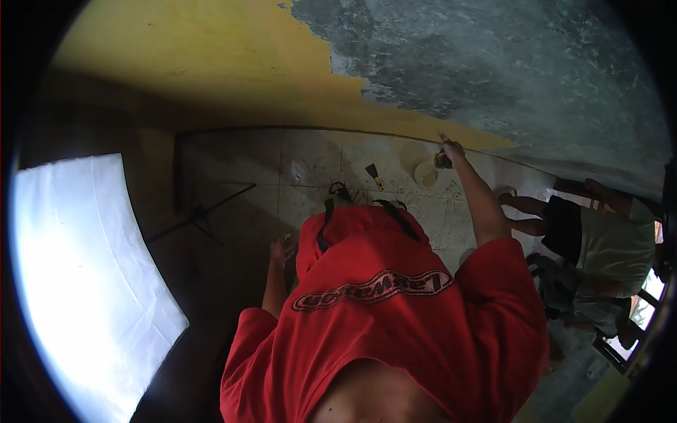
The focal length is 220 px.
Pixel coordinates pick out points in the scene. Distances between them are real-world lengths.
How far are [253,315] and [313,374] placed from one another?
0.205 metres

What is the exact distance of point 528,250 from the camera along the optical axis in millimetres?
1486

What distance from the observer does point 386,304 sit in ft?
0.769

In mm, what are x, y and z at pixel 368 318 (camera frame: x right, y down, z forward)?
(24, 117, 219)

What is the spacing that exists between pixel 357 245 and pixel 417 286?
13.5 cm

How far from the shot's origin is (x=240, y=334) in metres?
0.280

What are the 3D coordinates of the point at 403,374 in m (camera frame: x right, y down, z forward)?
(0.047, 0.137, 0.142)

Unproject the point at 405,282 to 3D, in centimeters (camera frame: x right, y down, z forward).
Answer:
(7.5, 9.0, 26.5)

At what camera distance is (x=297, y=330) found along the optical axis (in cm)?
22.6

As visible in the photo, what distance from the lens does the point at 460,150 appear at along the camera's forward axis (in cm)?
58.1

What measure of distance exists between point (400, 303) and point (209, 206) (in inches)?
53.72

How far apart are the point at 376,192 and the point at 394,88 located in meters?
0.899

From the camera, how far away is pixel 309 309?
10.30 inches

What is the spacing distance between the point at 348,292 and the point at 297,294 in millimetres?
88

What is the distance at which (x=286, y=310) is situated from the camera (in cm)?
27.0

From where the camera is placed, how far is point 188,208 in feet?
3.677

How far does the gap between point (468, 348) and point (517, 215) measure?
5.968 ft

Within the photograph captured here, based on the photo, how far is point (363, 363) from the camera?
6.34 inches
